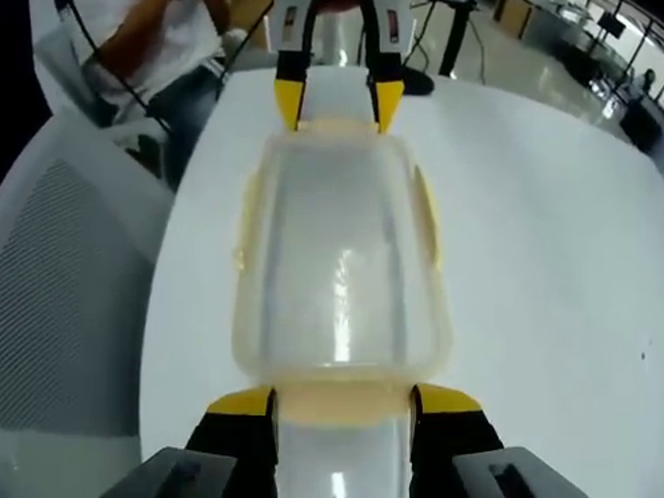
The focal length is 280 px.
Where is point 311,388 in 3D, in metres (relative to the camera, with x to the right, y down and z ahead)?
(-0.010, 0.062, 0.114)

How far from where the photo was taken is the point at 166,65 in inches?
18.99

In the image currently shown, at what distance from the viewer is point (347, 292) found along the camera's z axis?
0.19 m

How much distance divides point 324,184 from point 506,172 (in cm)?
24.1

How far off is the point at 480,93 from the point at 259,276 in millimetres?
463

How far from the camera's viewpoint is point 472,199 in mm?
277

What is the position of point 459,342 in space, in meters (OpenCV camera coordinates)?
(0.106, 0.078, 0.210)

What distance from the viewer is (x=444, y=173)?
29.1 cm

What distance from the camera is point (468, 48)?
2.05 metres

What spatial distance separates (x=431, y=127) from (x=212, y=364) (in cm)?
36.2

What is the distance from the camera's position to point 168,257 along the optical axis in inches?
9.53

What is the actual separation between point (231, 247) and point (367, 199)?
12.8 cm

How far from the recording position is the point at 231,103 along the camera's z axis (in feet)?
1.15

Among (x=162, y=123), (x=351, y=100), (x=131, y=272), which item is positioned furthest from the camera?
(x=162, y=123)

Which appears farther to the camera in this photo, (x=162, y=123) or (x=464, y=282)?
(x=162, y=123)

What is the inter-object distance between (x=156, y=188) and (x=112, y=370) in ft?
0.64

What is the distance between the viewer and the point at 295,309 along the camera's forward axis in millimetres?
181

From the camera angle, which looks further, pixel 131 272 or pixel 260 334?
pixel 131 272

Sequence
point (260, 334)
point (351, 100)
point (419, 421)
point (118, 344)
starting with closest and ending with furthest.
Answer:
point (419, 421) < point (260, 334) < point (118, 344) < point (351, 100)

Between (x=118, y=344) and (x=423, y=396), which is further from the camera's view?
(x=118, y=344)

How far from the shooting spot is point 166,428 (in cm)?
17.2

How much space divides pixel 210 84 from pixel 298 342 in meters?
0.67

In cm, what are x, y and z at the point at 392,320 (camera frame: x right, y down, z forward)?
(4.0, 4.7, 17.9)
